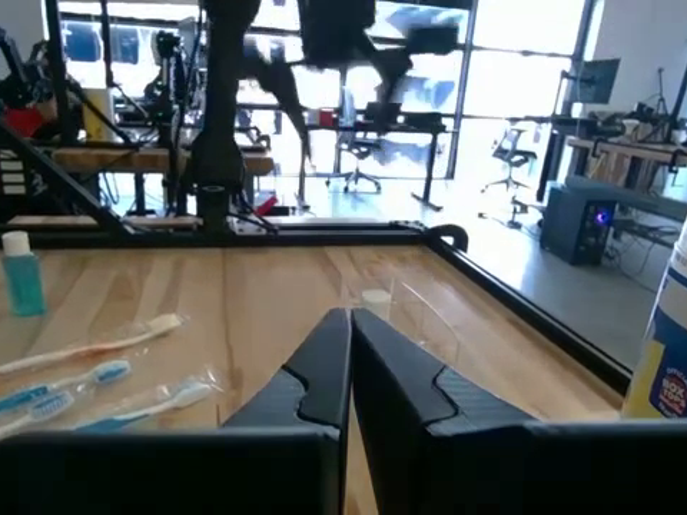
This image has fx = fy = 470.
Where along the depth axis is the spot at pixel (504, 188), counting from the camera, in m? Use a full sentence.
From the lens, the spot at pixel (504, 188) is about 4.73 m away.
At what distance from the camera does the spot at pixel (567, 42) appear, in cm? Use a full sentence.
The z-distance from the camera to the spot at pixel (567, 42) is 476 cm.
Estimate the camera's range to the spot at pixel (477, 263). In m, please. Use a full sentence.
The range from the camera to the spot at pixel (477, 263) is 0.71 m.
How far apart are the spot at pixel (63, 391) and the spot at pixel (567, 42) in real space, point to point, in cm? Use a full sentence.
As the crow flies, the spot at pixel (63, 391) to the spot at pixel (567, 42) is 553 cm.
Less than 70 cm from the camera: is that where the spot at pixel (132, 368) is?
yes
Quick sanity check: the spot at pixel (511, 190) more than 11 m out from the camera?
no
